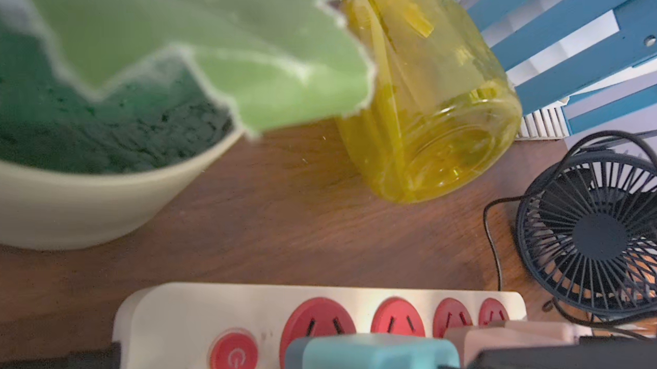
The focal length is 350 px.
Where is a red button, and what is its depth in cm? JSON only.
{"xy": [234, 359], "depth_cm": 12.2}
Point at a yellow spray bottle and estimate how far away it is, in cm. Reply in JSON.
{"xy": [435, 113], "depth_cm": 17.3}
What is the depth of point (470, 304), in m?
0.226
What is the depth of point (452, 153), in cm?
19.5
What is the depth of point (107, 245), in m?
0.131
